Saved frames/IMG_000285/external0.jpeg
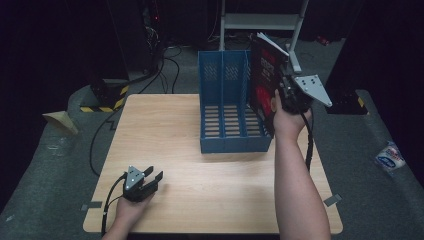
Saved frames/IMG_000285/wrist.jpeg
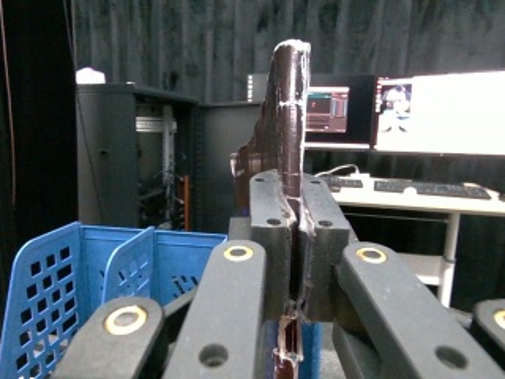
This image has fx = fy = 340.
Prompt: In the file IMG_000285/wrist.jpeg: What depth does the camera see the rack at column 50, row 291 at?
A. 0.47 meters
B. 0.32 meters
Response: B. 0.32 meters

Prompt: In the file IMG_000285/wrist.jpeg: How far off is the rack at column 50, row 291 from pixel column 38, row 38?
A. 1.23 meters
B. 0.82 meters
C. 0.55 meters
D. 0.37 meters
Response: A. 1.23 meters

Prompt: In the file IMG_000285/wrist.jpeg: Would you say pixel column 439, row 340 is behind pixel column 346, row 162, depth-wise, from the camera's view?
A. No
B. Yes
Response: A. No

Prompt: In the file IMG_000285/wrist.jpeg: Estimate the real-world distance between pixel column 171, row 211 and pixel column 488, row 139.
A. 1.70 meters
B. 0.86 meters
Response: A. 1.70 meters

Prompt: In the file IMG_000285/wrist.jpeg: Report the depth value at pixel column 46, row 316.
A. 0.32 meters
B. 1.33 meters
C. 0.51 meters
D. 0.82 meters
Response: A. 0.32 meters

